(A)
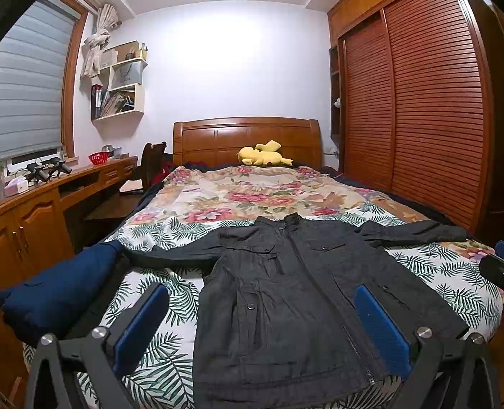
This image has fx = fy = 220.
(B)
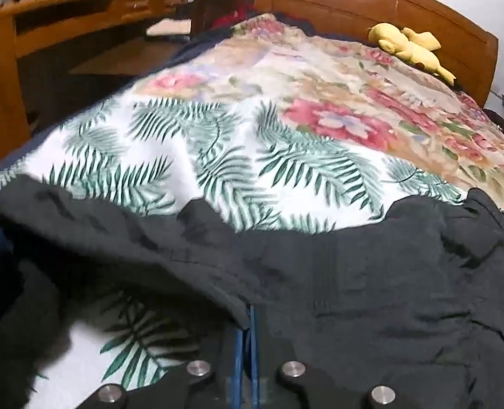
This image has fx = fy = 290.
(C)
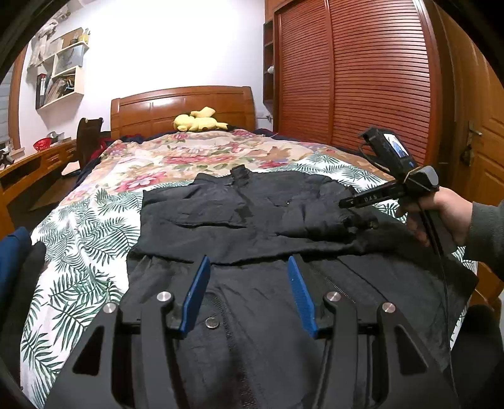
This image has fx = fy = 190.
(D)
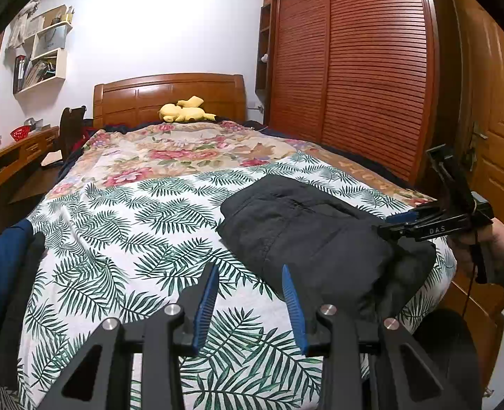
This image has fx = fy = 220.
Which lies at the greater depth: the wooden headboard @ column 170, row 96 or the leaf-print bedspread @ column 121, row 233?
wooden headboard
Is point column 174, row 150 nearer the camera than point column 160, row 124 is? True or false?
True.
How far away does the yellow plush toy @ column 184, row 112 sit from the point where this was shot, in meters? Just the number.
1.656
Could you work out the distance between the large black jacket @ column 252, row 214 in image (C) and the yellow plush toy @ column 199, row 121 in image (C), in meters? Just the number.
1.491
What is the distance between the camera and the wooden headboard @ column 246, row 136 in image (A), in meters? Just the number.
2.102
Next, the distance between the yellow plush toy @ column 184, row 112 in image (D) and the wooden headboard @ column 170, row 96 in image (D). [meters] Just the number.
0.273
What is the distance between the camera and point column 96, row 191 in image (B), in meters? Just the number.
0.244
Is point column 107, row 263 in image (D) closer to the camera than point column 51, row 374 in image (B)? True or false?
False.
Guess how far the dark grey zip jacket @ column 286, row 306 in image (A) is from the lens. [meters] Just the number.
0.388
